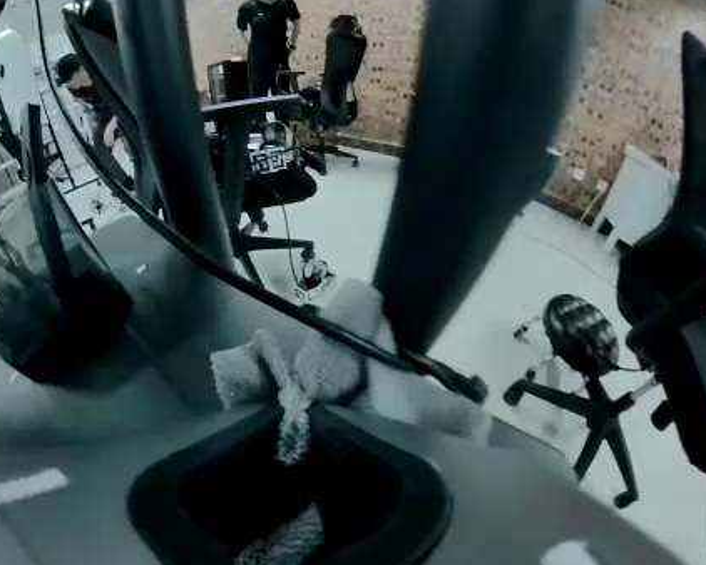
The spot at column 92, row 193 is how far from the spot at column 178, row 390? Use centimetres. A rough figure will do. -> Around 302 centimetres.
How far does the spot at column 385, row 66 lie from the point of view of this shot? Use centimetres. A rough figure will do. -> 205 centimetres, roughly.
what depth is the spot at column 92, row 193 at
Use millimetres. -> I'd estimate 1607 millimetres.
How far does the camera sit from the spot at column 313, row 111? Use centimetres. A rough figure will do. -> Maybe 173 centimetres.
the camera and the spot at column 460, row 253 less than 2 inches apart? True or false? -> false
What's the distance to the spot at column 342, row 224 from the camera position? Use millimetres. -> Its depth is about 1490 millimetres.
